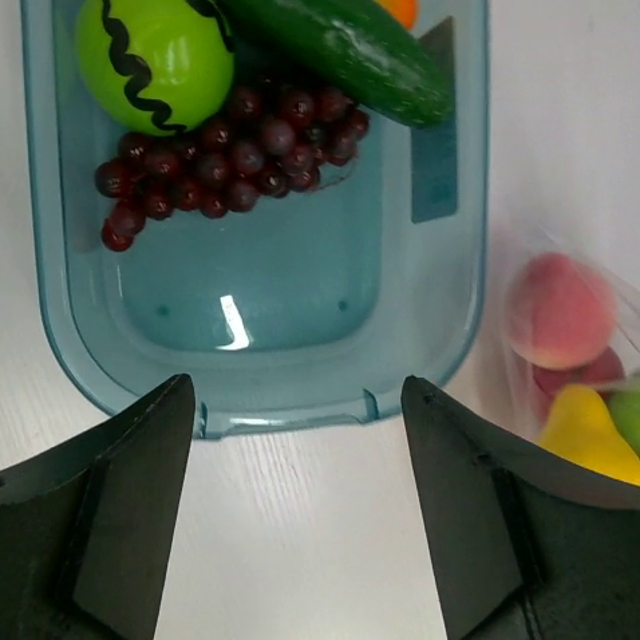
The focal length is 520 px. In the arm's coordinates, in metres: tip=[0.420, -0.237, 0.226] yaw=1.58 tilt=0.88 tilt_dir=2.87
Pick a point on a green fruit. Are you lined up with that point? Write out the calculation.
Green fruit: pixel (153, 58)
Spot straight below the gripper: (201, 339)
Gap right in the image ≈ -0.036 m
Gap up in the image ≈ 0.144 m
Image right, in the arm's axes = (cos(yaw), sin(yaw)) = (cos(1.58), sin(1.58)) = (-0.009, 1.000)
Image up, in the arm's axes = (-sin(yaw), cos(yaw)) = (-1.000, -0.009)
Move = gap right × image right + gap up × image up = -0.036 × (-0.009, 1.000) + 0.144 × (-1.000, -0.009) = (-0.144, -0.037) m
New position = tip + move = (0.420, -0.237) + (-0.144, -0.037) = (0.276, -0.274) m
Distance to move = √((-0.144)² + (-0.037)²) = 0.149 m
Lined up (within 0.02 m)? 0.149 ≥ 0.02, so no
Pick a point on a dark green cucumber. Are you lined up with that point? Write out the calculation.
Dark green cucumber: pixel (340, 44)
Spot straight below the gripper: (201, 339)
Gap right in the image ≈ 0.061 m
Gap up in the image ≈ 0.164 m
Image right, in the arm's axes = (cos(yaw), sin(yaw)) = (cos(1.58), sin(1.58)) = (-0.009, 1.000)
Image up, in the arm's axes = (-sin(yaw), cos(yaw)) = (-1.000, -0.009)
Move = gap right × image right + gap up × image up = 0.061 × (-0.009, 1.000) + 0.164 × (-1.000, -0.009) = (-0.165, 0.060) m
New position = tip + move = (0.420, -0.237) + (-0.165, 0.060) = (0.255, -0.177) m
Distance to move = √((-0.165)² + 0.060²) = 0.176 m
Lined up (within 0.02 m)? 0.176 ≥ 0.02, so no
